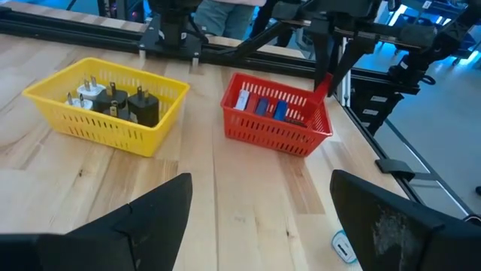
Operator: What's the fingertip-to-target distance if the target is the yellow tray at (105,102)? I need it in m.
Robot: Estimated at 0.266 m.
